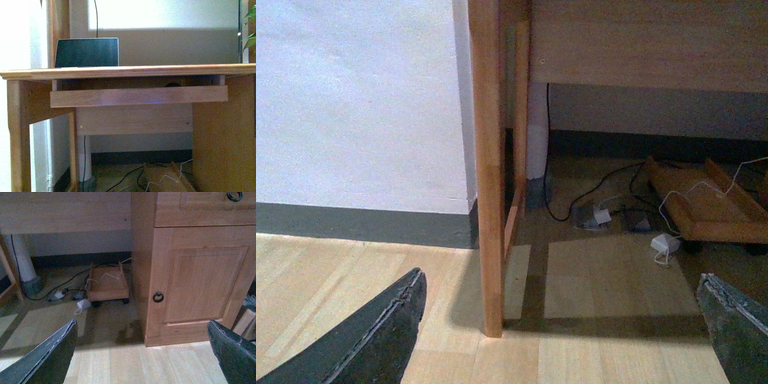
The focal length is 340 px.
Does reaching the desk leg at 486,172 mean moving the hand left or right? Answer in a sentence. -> Compared with the jaws, the desk leg at 486,172 is off to the left.
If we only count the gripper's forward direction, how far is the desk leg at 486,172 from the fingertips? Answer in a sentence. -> The gripper's remaining advance to be level with the desk leg at 486,172 is 0.368 m.
